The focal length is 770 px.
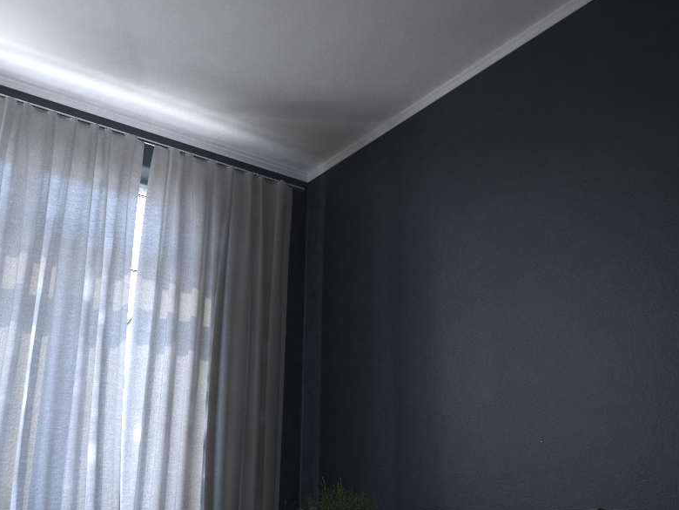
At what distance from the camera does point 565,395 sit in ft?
10.2

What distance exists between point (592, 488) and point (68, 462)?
2.31 metres

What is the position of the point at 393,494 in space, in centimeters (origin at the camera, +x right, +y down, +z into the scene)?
(27, 119, 381)

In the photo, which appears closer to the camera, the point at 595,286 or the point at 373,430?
the point at 595,286

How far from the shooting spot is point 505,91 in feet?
12.5

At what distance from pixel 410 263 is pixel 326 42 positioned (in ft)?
3.97

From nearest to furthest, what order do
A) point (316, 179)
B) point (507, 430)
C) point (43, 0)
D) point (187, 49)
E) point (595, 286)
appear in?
point (595, 286) → point (507, 430) → point (43, 0) → point (187, 49) → point (316, 179)

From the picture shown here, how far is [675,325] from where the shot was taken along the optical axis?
2.80m

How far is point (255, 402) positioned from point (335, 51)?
1905 millimetres

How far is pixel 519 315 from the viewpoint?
3404 mm

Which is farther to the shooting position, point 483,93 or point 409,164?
point 409,164

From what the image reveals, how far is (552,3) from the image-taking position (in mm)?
3571

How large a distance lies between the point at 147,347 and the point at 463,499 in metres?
1.75

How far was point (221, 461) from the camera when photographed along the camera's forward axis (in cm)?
405

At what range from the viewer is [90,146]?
13.4 feet

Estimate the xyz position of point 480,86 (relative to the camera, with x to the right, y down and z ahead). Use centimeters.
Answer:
(71, -85, 395)

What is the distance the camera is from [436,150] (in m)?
4.13

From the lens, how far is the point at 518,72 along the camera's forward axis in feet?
12.3

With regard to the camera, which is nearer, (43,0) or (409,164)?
(43,0)

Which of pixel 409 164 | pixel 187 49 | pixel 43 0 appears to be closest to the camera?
pixel 43 0

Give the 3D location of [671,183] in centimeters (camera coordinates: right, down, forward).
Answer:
(124, -27, 294)

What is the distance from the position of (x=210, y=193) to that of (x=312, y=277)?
0.87 metres

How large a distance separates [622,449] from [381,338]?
5.13 ft
